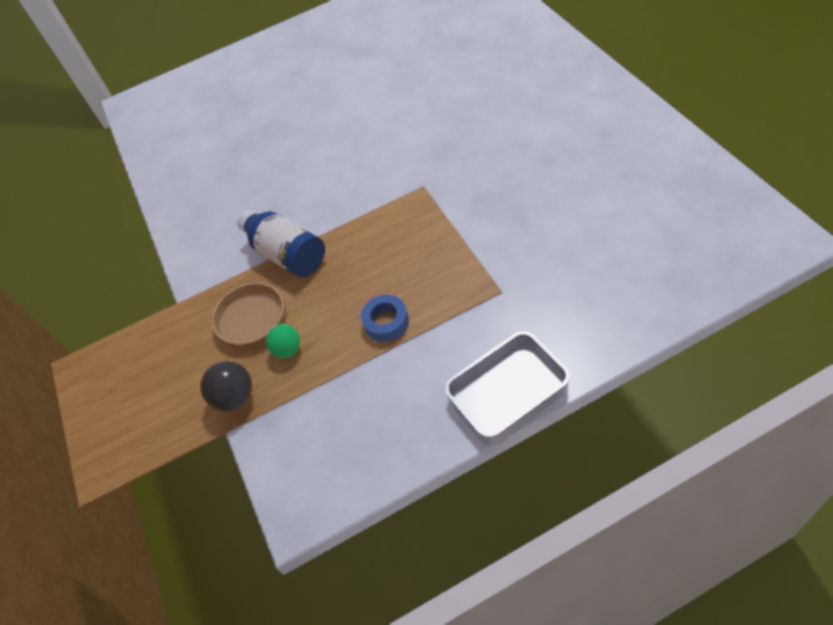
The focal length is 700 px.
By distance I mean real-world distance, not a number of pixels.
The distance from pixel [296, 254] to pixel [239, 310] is 4.1 inches.
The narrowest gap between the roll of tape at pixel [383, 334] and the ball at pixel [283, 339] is 2.9 inches.
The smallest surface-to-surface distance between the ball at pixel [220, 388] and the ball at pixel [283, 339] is 1.3 inches.
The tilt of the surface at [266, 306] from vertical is 90°.
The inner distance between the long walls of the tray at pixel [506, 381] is 3.0 inches.
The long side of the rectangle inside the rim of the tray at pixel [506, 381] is 4.4 inches.
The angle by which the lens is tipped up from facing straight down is 36°.
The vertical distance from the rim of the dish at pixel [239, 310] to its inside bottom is 0.6 inches.
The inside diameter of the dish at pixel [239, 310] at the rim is 3.4 inches.
